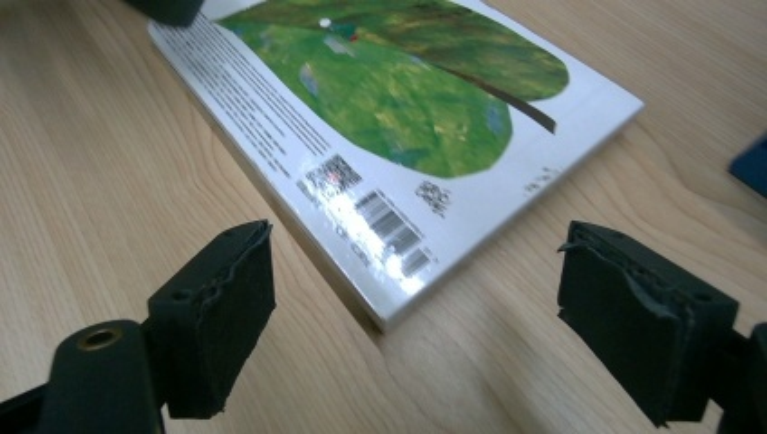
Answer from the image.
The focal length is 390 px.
Question: how far between the book at 407,114 and the QR code at 333,176
I need it in cm. Digits only.
Answer: 3.8

Question: How much is the width of the QR code at 333,176? I need it in cm. Digits only.
Answer: 1.5

Question: How far back from the lens is the QR code at 333,176? I need it in cm. Digits only.
Answer: 13.9

Question: How far into the scene is the book at 407,114, counting from the camera? I need it in cm. Digits only.
Answer: 15.0

